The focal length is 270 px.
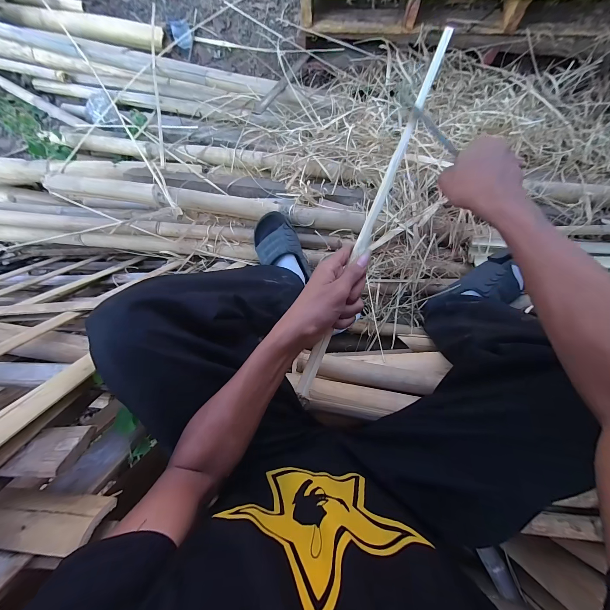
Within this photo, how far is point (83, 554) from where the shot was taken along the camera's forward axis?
0.701 ft

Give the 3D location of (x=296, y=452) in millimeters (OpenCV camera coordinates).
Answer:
(-13, 233, 425)

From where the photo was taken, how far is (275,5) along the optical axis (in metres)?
1.165

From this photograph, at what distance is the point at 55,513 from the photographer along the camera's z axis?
10.46 inches

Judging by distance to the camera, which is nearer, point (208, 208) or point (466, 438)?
point (466, 438)

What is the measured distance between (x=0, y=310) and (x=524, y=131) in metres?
1.238

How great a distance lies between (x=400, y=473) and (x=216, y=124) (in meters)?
1.087

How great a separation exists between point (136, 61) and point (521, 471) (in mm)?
1461

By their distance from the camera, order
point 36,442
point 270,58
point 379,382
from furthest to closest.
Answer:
1. point 270,58
2. point 379,382
3. point 36,442

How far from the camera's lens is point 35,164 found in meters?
0.893

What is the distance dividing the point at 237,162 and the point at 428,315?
0.702 m

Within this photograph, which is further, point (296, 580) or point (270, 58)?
point (270, 58)

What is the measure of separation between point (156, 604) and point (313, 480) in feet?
0.537

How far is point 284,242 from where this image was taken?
0.657m

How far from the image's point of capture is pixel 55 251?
0.871 metres

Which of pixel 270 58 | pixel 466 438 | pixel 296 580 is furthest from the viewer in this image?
pixel 270 58

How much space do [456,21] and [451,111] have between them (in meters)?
0.332

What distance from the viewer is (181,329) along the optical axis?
1.010 ft

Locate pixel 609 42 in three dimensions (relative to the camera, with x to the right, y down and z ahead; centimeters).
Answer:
(88.2, -76.1, 77.9)

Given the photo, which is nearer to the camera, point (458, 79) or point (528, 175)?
point (528, 175)

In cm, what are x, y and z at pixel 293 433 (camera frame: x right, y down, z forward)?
(-1.8, 20.9, 43.8)

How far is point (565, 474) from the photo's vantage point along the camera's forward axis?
9.98 inches

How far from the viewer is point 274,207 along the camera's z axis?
0.693 meters
